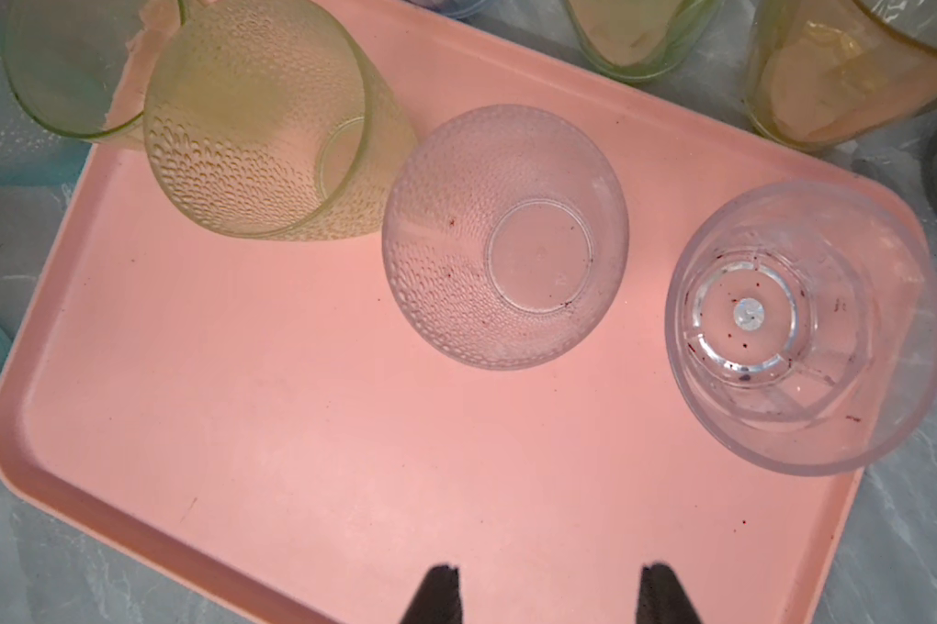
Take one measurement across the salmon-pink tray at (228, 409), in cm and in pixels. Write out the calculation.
Real span ≈ 38.6 cm
Edge pixels: (61, 229), (839, 530)
Span in the image = sqrt((839 - 61)^2 + (530 - 229)^2) = 834 px
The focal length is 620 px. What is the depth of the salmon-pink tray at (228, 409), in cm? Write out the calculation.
Depth = focal length * real span / span in the image = 620 * 38.6 / 834 = 28.7 cm
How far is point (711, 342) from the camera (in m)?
0.28
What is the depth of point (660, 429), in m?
0.28
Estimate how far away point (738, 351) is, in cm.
27.7
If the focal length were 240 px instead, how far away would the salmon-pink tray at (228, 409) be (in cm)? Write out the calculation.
Depth = focal length * real span / span in the image = 240 * 38.6 / 834 = 11.1 cm
